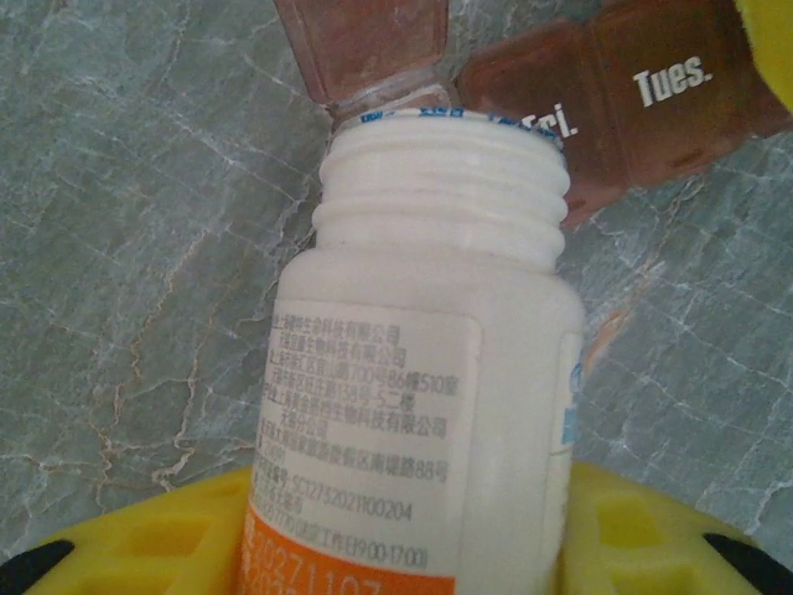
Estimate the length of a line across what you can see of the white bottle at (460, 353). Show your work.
Real span ≈ 4.0 cm
Edge pixels: (272, 331), (577, 367)
Span in the image = √((577 - 272)² + (367 - 331)²) = 307 px
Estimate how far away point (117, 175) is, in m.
0.114
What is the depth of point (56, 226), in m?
0.115
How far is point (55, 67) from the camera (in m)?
0.108
